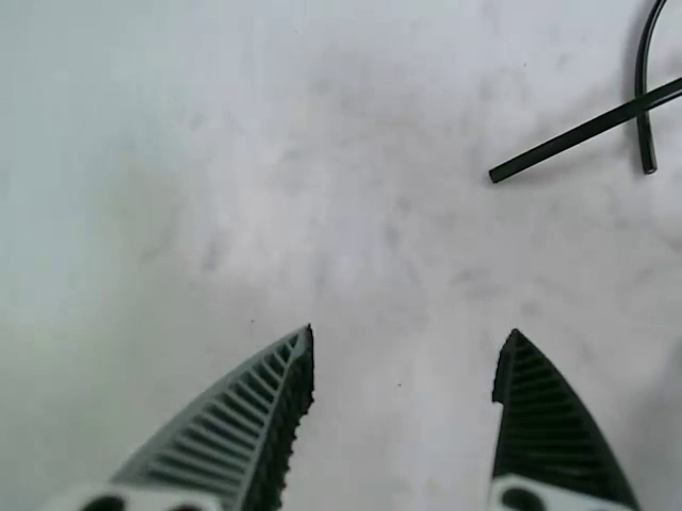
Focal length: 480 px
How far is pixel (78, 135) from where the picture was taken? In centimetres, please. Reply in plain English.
Pixel (78, 135) appears at a camera distance of 17.6 centimetres.
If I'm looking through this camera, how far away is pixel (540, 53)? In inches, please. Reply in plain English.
The range from the camera to pixel (540, 53) is 6.1 inches.
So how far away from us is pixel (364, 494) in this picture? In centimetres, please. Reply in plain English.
Looking through the camera, pixel (364, 494) is about 14.1 centimetres away.
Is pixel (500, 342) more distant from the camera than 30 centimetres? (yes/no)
No
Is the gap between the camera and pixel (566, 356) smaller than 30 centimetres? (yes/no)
Yes
